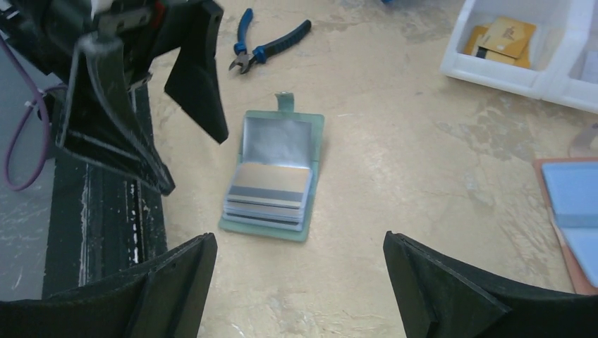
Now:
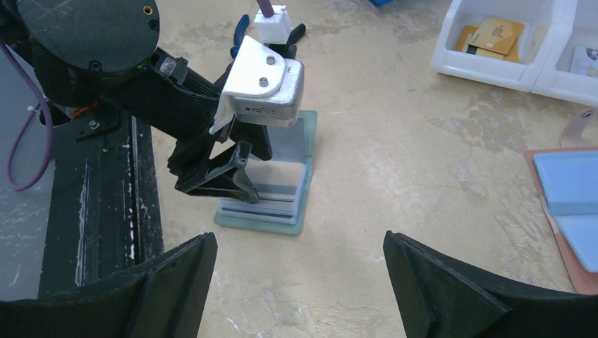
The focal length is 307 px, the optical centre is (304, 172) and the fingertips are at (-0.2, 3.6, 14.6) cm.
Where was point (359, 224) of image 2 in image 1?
[365, 231]
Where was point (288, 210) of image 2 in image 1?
[294, 217]
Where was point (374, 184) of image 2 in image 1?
[380, 191]
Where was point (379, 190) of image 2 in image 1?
[385, 197]
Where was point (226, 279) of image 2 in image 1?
[231, 285]
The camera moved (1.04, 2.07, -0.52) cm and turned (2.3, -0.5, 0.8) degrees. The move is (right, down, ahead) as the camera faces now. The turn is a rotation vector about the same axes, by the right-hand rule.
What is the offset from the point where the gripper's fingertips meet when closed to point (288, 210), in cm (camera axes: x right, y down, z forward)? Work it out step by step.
Match in image 1: (294, 217)
Lens distortion: small
Corrected for the turn = (294, 217) rotated by (-2.3, 0.5, -0.8) degrees = (297, 230)
Shift in y = 230 - 210 = 20 px
Pixels from centre = 230 - 172 = 58 px
Depth = (focal length * move down - pixels from centre * move ahead) / shift = (307 * 2.07 - 58 * (-0.52)) / 20 = (635.49 - (-30.16)) / 20 = 665.65 / 20 = 33.3 cm
Right of the camera = (x - centre x) * depth / focal length = (288 - 304) * 33.3 / 307 = -1.7 cm
Down from the camera = (y - centre y) * depth / focal length = (210 - 172) * 33.3 / 307 = 4.1 cm
From the fingertips = (right, down, depth) - fingertips = (-1.7, 4.1, 33.3) - (-0.2, 3.6, 14.6) = (-1.5, 0.5, 18.7) cm
Between the fingers? no
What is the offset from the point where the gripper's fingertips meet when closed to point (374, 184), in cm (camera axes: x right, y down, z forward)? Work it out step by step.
Match in image 1: (380, 191)
Lens distortion: small
Corrected for the turn = (380, 191) rotated by (-2.3, 0.5, -0.8) degrees = (383, 202)
Shift in y = 202 - 184 = 18 px
Pixels from centre = 202 - 172 = 30 px
Depth = (focal length * move down - pixels from centre * move ahead) / shift = (307 * 2.07 - 30 * (-0.52)) / 18 = (635.49 - (-15.6)) / 18 = 651.09 / 18 = 36.2 cm
Right of the camera = (x - centre x) * depth / focal length = (374 - 304) * 36.2 / 307 = 8.3 cm
Down from the camera = (y - centre y) * depth / focal length = (184 - 172) * 36.2 / 307 = 1.4 cm
From the fingertips = (right, down, depth) - fingertips = (8.3, 1.4, 36.2) - (-0.2, 3.6, 14.6) = (8.5, -2.2, 21.6) cm
Between the fingers? no
